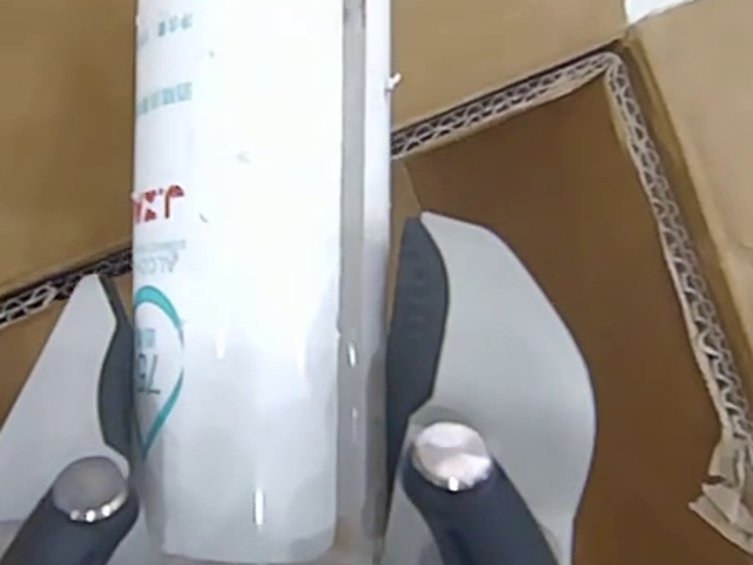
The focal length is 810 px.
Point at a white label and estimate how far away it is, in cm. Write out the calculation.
Pixel: (251, 152)
Opposite edges: (134, 254), (341, 256)
Size in pixels = sqrt((341 - 134)^2 + (256 - 254)^2) = 207 px
Actual size: about 2.8 cm
Distance = focal length * actual size / size in pixels = 810 * 2.8 / 207 = 11.0 cm
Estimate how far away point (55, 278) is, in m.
0.180
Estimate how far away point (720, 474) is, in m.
0.224
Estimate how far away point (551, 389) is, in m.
0.093
